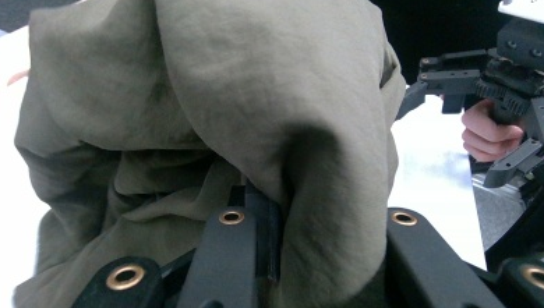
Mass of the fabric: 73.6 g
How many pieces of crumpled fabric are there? There is one piece of crumpled fabric.
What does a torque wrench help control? It helps control how tightly a bolt or nut is turned.
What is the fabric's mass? 73.6 g
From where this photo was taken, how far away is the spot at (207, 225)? 73 mm
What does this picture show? A crumpled olive-grey cloth lies on a white surface in front of black gripper parts, with a hand holding another black device at the right.
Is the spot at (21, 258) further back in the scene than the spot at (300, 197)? Yep
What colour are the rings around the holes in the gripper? The rings are a brassy gold colour.
